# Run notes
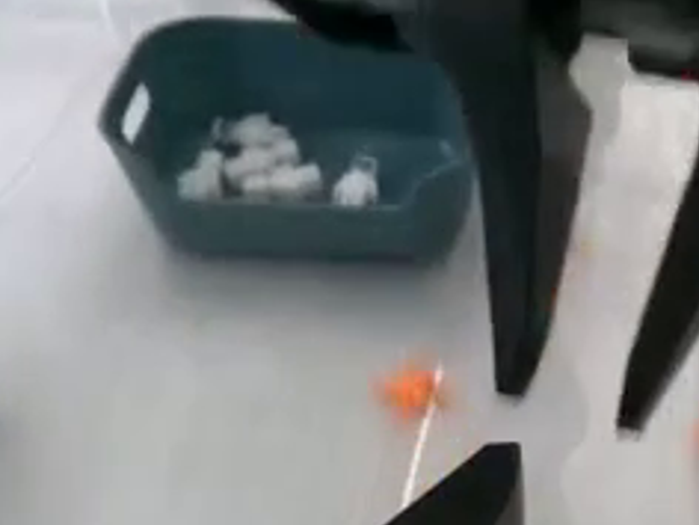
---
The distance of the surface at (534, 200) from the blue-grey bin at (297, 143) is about 304 millimetres.
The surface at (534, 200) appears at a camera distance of 189 millimetres.
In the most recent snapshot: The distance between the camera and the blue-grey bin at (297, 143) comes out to 484 millimetres.
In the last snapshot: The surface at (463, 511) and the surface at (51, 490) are 302 millimetres apart.
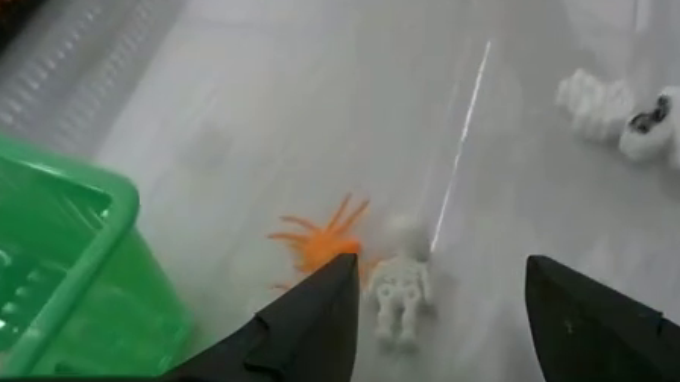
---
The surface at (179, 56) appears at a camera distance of 205 millimetres.
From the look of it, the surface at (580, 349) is 76 millimetres from the camera.
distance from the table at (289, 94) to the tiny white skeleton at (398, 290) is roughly 87 millimetres
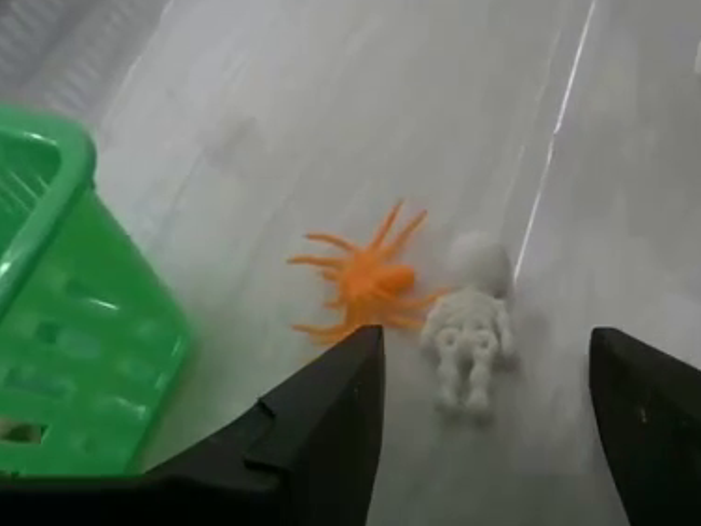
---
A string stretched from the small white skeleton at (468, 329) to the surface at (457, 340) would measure 3 millimetres.
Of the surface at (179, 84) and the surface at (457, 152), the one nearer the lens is the surface at (457, 152).
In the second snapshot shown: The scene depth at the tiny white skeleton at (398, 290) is 128 millimetres.
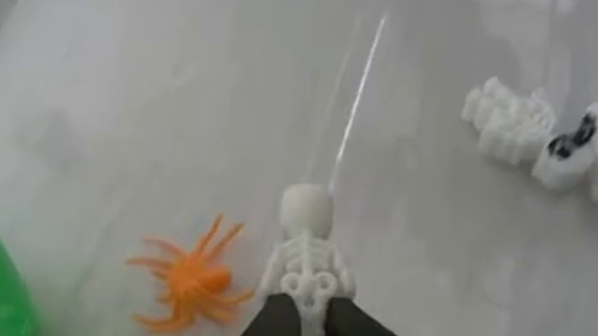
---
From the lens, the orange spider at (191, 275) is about 140 millimetres away.
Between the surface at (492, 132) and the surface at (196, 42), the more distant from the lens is the surface at (196, 42).
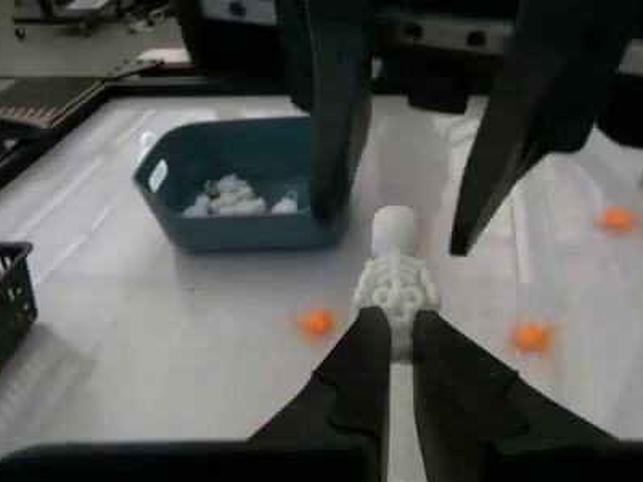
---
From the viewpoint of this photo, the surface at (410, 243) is 121 millimetres away.
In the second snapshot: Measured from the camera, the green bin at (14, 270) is 163 millimetres away.
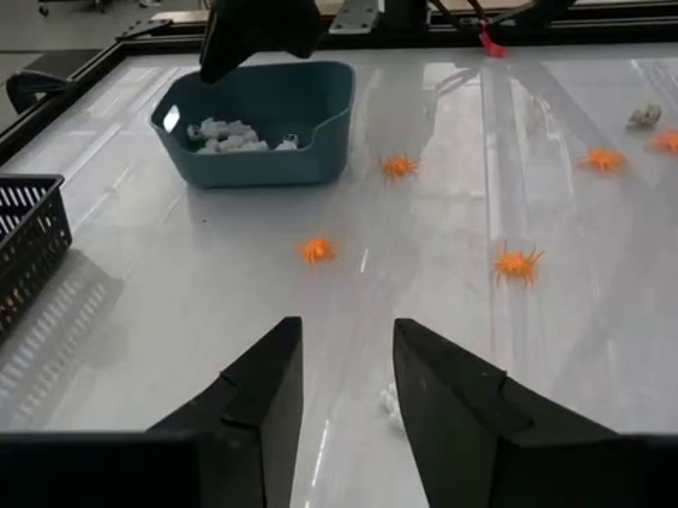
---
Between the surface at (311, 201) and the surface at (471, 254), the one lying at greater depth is the surface at (311, 201).
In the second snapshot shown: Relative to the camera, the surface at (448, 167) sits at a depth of 149 millimetres.
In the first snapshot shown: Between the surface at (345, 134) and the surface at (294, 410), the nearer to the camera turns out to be the surface at (294, 410).
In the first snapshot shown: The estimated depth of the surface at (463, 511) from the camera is 85 millimetres.
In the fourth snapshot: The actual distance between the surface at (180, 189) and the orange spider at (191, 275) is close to 28 millimetres.
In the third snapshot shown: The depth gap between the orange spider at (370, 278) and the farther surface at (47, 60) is 70 millimetres.
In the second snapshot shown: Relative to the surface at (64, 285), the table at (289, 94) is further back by 91 millimetres.
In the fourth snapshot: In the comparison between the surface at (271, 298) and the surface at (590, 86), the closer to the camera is the surface at (271, 298).
